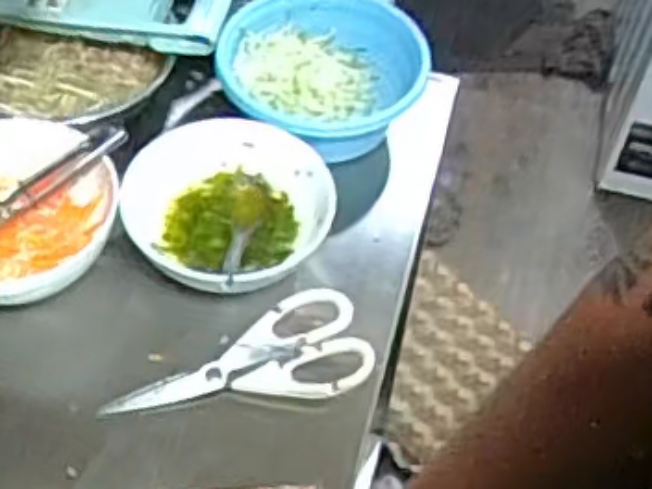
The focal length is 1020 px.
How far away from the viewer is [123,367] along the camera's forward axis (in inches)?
35.19

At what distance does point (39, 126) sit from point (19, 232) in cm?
9.2

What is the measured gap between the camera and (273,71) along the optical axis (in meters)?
0.968

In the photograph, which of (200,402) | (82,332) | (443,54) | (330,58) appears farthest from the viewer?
(443,54)

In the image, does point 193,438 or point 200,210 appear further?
point 200,210

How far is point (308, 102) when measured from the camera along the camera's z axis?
96.9cm

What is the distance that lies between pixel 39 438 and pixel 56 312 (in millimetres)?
110

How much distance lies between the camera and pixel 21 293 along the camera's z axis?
2.580ft

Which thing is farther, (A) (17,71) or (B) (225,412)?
(A) (17,71)

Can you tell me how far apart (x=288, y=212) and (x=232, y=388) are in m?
0.175

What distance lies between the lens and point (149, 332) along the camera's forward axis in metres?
0.895

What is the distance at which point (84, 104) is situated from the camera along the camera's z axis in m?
0.949

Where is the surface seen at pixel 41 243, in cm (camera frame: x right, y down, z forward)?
(-23.7, -0.1, 84.3)

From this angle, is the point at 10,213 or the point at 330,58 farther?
the point at 330,58

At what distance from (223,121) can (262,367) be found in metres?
0.221

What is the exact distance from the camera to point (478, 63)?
2322 mm

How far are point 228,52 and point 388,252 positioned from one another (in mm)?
239

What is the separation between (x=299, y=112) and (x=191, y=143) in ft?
0.383

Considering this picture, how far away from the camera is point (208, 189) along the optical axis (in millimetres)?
913

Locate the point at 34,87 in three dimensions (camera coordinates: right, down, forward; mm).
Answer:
(-274, -147, 947)

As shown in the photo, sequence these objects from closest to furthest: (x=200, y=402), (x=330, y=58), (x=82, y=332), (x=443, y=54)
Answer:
1. (x=200, y=402)
2. (x=82, y=332)
3. (x=330, y=58)
4. (x=443, y=54)

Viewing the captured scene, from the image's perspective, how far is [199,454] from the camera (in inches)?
32.01

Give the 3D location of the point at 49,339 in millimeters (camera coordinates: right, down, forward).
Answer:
(-242, 84, 884)
